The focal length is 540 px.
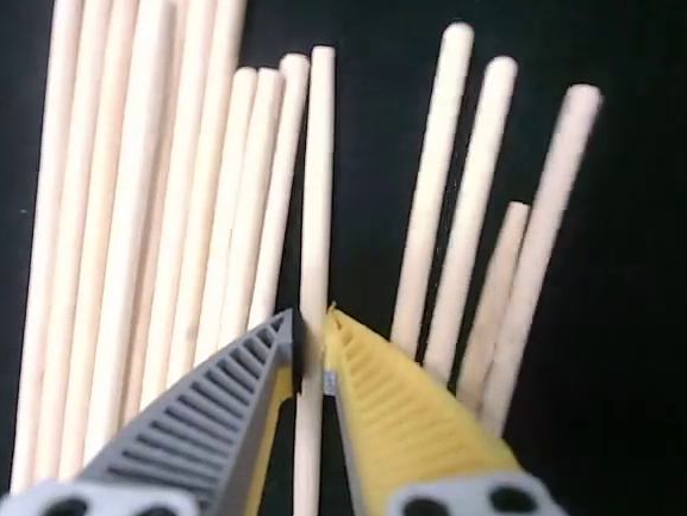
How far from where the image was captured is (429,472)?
0.277 feet

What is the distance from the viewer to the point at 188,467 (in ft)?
0.270

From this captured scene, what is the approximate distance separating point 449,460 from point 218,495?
0.116 ft

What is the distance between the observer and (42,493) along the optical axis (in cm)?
7.4

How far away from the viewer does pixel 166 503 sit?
7.2cm

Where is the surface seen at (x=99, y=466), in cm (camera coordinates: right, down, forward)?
(-3.7, 3.1, 8.2)

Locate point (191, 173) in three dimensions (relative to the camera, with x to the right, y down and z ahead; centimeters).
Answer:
(-4.0, -2.2, 14.1)

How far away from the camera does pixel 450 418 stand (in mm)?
95

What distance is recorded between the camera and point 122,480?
7.8cm

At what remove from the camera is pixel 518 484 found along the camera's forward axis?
0.254ft

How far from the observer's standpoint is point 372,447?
90 millimetres

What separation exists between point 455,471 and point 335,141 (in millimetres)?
79

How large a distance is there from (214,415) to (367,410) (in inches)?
1.05

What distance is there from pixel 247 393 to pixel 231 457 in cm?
1.7

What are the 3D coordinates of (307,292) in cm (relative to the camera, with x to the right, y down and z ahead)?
(-0.9, 0.9, 14.3)

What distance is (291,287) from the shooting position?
146 mm

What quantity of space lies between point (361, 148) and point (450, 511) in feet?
0.274
